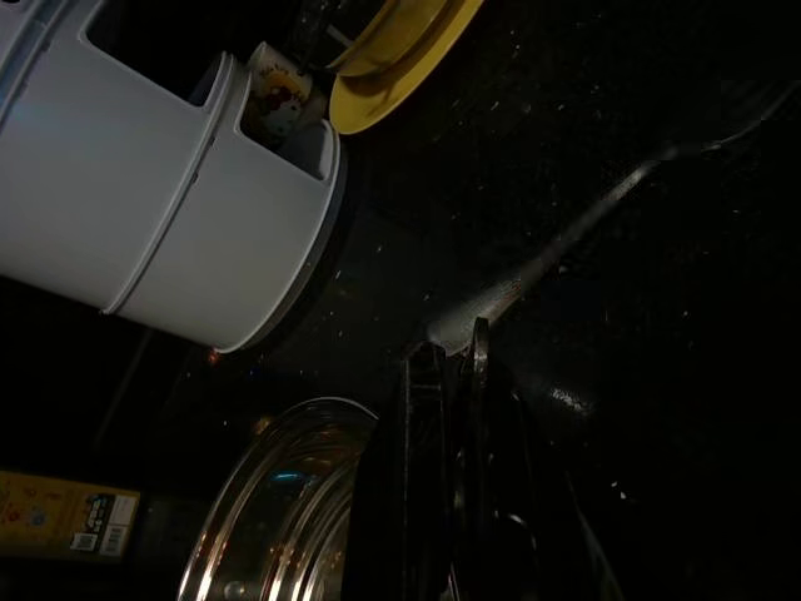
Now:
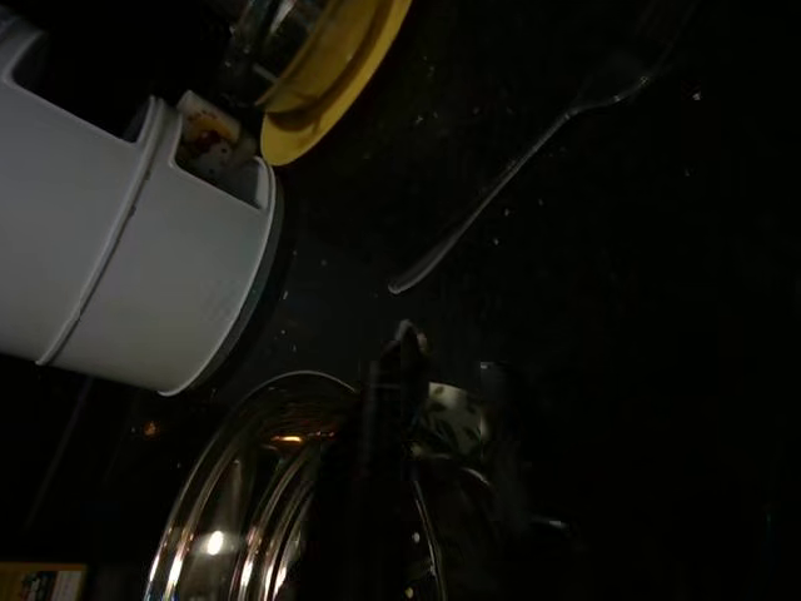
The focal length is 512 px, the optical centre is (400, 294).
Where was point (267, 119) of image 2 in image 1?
[338, 82]
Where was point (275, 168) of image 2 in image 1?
[342, 136]
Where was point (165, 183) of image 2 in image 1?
[229, 149]
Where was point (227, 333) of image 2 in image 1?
[279, 303]
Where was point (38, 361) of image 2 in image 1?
[103, 310]
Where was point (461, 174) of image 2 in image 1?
[534, 180]
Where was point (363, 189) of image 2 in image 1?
[428, 175]
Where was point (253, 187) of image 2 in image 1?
[318, 153]
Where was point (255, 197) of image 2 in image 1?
[319, 165]
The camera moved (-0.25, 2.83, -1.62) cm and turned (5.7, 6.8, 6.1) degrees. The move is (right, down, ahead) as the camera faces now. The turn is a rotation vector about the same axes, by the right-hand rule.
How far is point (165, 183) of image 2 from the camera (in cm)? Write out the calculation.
Same point in image 1: (229, 149)
Lens distortion: small
With the camera's turn undone = (229, 149) rotated by (-5.7, -6.8, -6.1) degrees = (151, 219)
Shift in y = 219 - 183 = 36 px
Pixels from centre = 219 - 294 = -75 px
Depth = (focal length × move down - pixels from centre × move ahead) / shift = (512 × 2.83 - (-75) × (-1.62)) / 36 = (1448.96 - 121.5) / 36 = 1327.46 / 36 = 36.9 cm
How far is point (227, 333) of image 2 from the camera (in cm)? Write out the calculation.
Same point in image 1: (279, 303)
Lens distortion: small
With the camera's turn undone = (279, 303) rotated by (-5.7, -6.8, -6.1) degrees = (216, 372)
Shift in y = 372 - 333 = 39 px
Pixels from centre = 372 - 294 = 78 px
Depth = (focal length × move down - pixels from centre × move ahead) / shift = (512 × 2.83 - 78 × (-1.62)) / 39 = (1448.96 - (-126.36)) / 39 = 1575.32 / 39 = 40.4 cm
